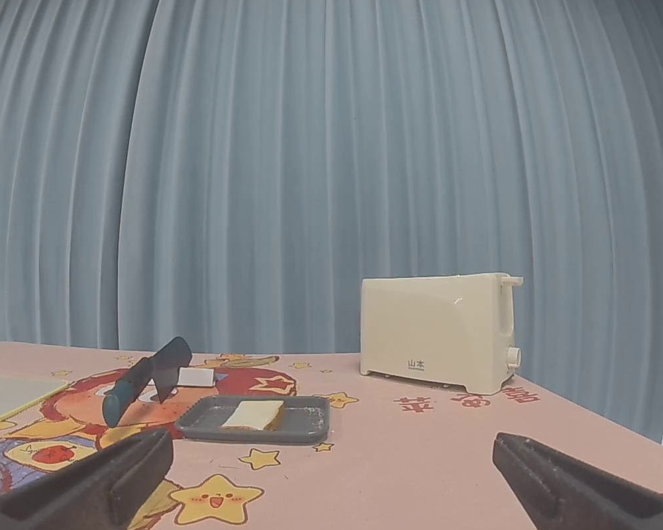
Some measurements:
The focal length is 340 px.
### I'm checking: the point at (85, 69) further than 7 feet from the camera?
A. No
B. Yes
A. No

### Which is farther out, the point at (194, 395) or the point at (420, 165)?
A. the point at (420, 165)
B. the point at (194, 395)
A. the point at (420, 165)

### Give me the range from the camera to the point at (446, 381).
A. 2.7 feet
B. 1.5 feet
B. 1.5 feet

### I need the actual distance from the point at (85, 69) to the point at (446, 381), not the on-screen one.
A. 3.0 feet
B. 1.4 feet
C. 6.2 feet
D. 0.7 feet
C. 6.2 feet

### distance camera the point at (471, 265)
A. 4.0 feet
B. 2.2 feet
A. 4.0 feet

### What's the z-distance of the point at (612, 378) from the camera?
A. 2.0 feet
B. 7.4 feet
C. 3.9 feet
C. 3.9 feet

